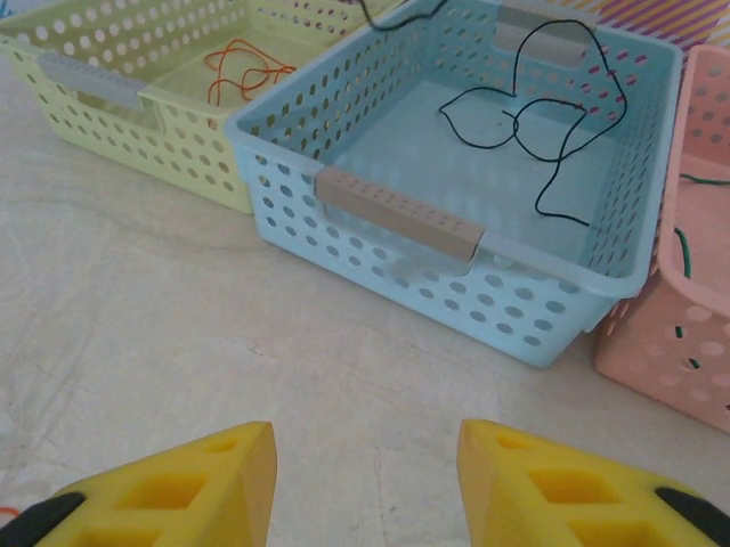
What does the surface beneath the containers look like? Pale, greyish and slightly wrinkled
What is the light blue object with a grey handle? A perforated plastic basket
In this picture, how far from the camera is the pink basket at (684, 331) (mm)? 187 mm
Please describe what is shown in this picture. Yellow gripper fingers are visible in front of three perforated plastic baskets, coloured yellow-green, light blue and pink, which hold thin orange, black and green cables respectively.
